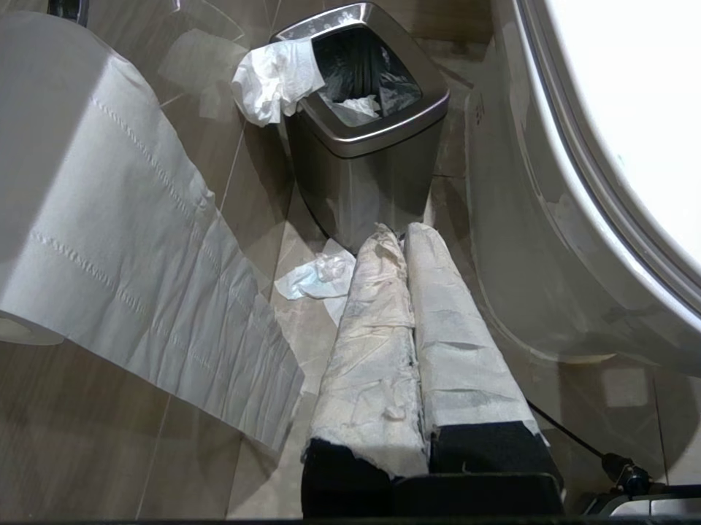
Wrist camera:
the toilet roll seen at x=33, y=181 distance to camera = 14.7 cm
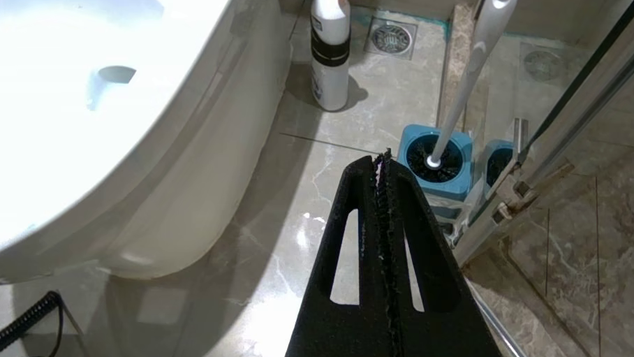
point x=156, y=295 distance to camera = 68.9 cm
